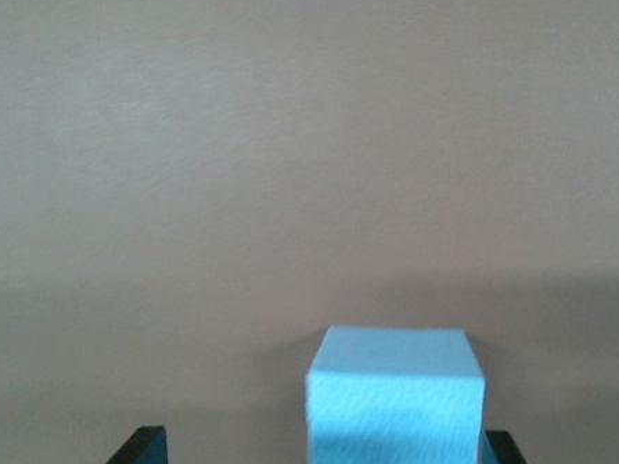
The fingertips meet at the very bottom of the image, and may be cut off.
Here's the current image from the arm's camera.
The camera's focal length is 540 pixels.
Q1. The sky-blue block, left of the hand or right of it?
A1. right

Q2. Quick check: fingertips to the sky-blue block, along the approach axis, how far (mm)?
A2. 11 millimeters

